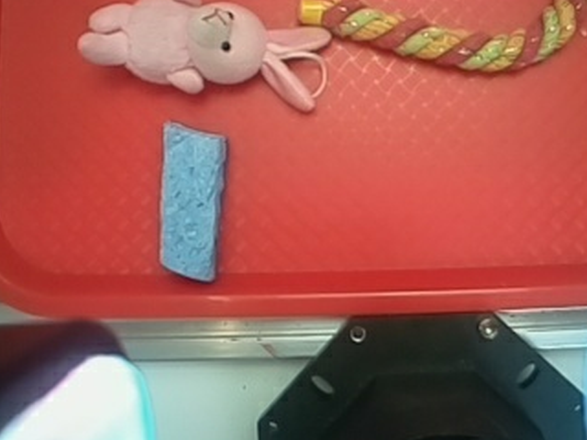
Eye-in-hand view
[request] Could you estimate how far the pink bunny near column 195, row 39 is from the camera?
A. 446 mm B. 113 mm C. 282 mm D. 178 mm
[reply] C.
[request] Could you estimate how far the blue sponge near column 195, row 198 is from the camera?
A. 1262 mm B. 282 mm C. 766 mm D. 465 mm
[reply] B.
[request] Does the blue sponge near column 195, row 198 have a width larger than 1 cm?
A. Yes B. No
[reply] A.
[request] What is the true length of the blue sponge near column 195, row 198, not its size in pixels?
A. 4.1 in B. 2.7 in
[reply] B.
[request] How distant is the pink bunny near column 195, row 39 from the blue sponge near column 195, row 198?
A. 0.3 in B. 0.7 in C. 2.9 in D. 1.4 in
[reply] C.
